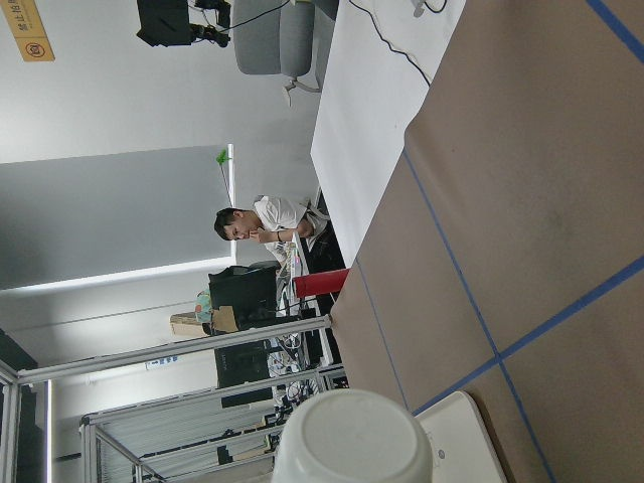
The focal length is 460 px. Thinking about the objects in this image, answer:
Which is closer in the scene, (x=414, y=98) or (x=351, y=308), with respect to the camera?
(x=414, y=98)

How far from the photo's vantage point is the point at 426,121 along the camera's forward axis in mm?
759

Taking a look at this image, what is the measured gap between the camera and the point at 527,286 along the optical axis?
58.0 cm

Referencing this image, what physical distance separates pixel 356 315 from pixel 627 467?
2.661ft

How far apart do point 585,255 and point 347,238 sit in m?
1.110

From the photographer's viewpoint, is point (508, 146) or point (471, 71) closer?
point (508, 146)

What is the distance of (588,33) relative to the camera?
445 mm

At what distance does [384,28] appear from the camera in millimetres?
1088

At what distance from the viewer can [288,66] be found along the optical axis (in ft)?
8.594

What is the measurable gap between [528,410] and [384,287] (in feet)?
1.492

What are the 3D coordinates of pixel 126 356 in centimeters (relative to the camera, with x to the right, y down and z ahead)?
(-56.8, 33.9, 134.4)

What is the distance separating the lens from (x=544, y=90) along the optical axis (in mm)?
507

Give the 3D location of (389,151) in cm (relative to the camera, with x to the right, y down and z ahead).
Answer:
(16.8, -22.0, 115.8)

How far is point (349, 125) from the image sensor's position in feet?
4.598

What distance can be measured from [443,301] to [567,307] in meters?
0.279

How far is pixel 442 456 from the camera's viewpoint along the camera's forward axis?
877mm

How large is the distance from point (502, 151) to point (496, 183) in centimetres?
4.4

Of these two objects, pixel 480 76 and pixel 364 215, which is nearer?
pixel 480 76

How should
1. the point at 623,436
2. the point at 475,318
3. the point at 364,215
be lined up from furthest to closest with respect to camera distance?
the point at 364,215
the point at 475,318
the point at 623,436

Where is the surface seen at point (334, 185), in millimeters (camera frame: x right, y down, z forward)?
(42, -190, 1629)

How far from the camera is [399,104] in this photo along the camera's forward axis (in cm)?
106.9

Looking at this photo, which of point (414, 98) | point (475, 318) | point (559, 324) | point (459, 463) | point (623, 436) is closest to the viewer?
point (623, 436)

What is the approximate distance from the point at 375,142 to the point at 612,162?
82.2 centimetres
